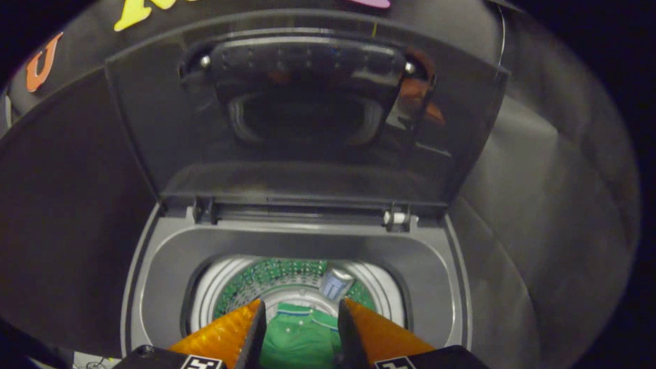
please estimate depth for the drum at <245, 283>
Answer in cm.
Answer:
Depth: 24.6cm.
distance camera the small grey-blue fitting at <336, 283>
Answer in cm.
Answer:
Approximately 25.5cm.
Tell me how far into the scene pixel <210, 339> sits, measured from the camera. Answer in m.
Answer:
I'd estimate 0.073m.
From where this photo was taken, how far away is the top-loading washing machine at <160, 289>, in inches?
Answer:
Its depth is about 7.1in.
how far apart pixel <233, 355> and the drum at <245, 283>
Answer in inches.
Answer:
About 8.0in, straight-line.
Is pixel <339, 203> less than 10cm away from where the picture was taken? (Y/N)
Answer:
N.
